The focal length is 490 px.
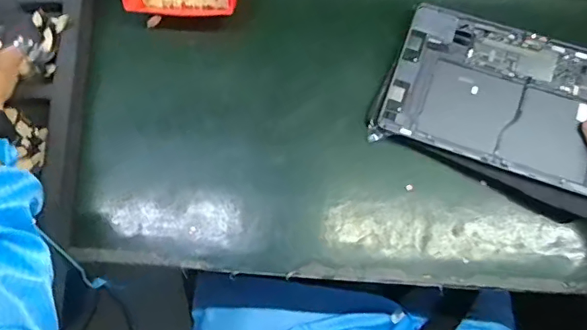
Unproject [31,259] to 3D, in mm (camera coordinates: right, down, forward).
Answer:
(-199, 71, 386)

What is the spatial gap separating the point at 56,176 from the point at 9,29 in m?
0.195

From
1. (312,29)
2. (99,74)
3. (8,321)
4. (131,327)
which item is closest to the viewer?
(8,321)

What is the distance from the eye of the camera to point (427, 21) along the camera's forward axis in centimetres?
54.7

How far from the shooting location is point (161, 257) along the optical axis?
19.73 inches

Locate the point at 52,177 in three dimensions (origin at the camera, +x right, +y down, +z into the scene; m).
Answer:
(-0.234, 0.011, 0.488)

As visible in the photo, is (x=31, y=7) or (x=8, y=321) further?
(x=31, y=7)

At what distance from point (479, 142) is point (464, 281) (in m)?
0.143

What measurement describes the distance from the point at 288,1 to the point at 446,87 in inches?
8.70

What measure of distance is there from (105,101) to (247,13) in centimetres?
19.5

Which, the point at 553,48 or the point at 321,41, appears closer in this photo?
the point at 553,48

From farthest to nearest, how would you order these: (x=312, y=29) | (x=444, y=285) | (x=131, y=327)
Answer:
(x=131, y=327) > (x=312, y=29) > (x=444, y=285)

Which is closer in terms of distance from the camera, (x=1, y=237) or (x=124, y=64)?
(x=1, y=237)

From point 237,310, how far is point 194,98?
0.915 feet

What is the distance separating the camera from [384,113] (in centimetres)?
52.3

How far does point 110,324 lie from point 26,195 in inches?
32.76

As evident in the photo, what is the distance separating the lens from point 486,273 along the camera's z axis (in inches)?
19.12

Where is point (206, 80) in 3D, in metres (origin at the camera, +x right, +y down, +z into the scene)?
(-0.102, -0.099, 0.573)

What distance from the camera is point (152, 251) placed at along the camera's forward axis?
502 mm

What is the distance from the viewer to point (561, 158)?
19.16 inches

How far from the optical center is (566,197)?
1.563ft

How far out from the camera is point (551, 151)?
0.490 metres

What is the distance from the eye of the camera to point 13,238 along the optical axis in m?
0.380
